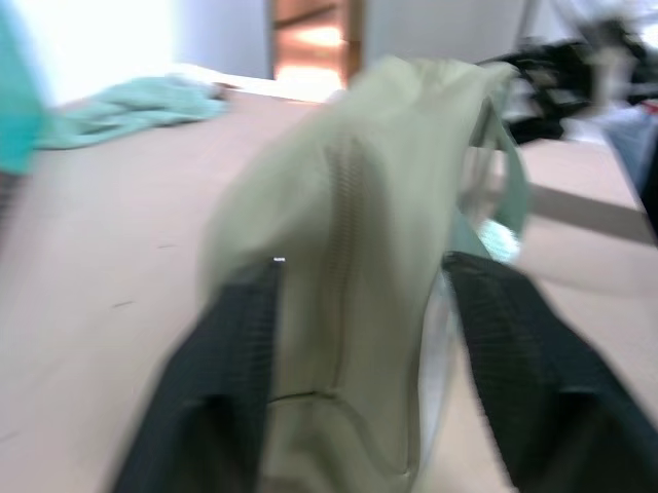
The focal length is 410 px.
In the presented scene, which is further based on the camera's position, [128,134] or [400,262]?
[128,134]

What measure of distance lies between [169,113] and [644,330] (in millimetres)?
572

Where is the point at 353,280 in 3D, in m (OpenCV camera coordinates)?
(0.007, 0.009, 0.110)

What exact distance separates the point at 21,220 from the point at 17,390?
203 millimetres

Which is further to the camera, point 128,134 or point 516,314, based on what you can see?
point 128,134

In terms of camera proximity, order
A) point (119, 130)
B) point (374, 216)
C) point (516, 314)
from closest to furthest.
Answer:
point (516, 314) < point (374, 216) < point (119, 130)

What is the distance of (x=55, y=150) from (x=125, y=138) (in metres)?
0.081

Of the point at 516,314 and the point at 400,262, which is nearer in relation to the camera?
the point at 516,314

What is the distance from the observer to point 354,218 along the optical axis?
102 mm

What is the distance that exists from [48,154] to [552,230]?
0.556 meters

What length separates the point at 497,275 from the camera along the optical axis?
83 millimetres

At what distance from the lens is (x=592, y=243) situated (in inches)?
14.02

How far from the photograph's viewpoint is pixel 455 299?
95 millimetres

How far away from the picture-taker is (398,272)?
0.102 m

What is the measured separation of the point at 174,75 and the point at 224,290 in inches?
24.55

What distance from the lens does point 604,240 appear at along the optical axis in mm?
362

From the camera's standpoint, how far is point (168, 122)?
55.0 cm

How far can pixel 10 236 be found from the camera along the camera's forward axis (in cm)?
34.4

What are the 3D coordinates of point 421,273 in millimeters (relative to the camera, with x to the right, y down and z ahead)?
(23, 7, 101)

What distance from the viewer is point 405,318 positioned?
0.346 feet

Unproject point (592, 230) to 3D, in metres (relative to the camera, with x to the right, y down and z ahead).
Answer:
(0.247, -0.016, 0.375)

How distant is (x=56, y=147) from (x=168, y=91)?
0.170 m

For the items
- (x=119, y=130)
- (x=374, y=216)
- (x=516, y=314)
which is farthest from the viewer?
(x=119, y=130)
